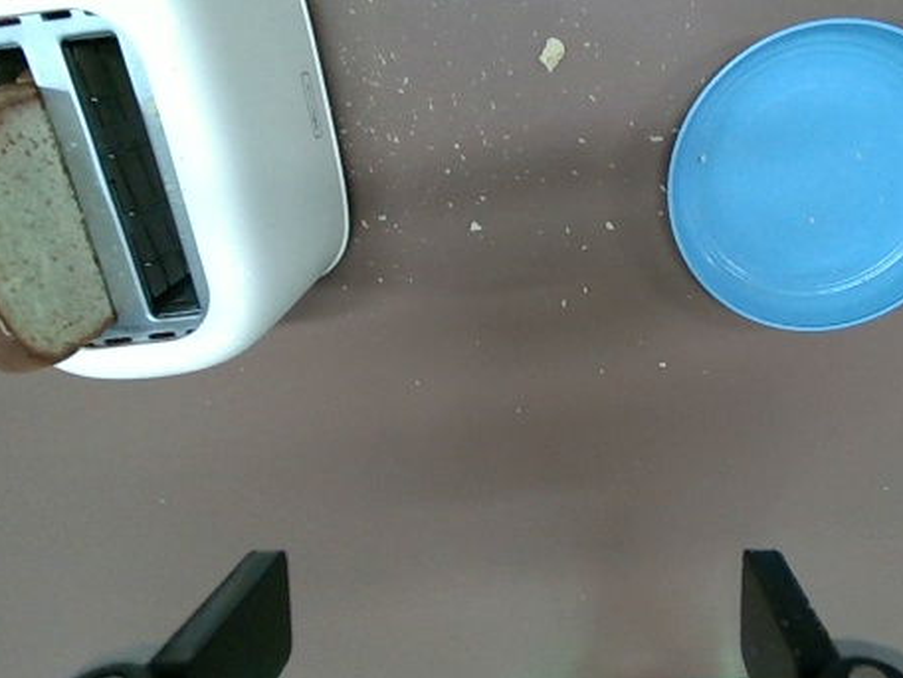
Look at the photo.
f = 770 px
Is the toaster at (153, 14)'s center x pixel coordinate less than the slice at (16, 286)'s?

no

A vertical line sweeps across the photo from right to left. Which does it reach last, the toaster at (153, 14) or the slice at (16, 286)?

the slice

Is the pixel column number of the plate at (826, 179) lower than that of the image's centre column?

no

